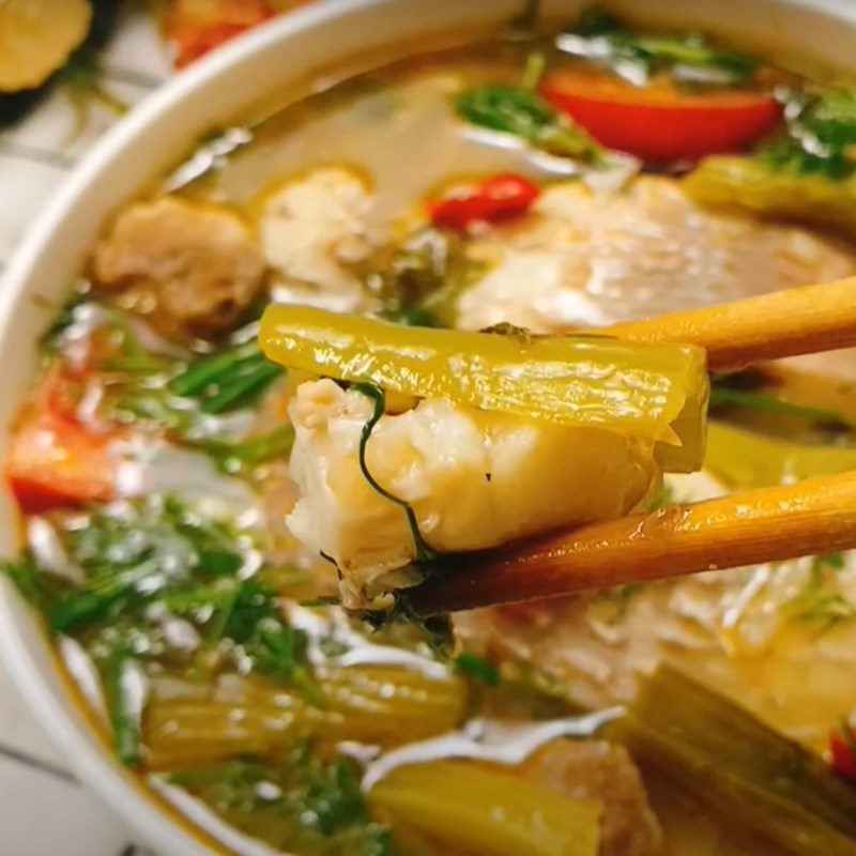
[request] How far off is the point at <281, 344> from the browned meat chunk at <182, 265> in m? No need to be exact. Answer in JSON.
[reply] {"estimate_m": 0.10}
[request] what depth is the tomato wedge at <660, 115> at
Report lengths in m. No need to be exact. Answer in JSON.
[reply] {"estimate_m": 0.33}
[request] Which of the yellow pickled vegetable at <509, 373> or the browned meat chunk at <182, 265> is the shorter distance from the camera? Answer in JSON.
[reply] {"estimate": "yellow pickled vegetable"}
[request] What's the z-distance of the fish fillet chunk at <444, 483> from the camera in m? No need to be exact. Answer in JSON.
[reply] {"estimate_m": 0.21}
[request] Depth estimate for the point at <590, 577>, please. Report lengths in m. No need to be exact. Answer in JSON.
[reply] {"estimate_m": 0.21}
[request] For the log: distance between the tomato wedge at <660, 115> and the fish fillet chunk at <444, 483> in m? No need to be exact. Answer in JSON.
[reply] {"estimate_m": 0.14}
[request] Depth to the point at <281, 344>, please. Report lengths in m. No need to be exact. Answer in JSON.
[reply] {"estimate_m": 0.22}
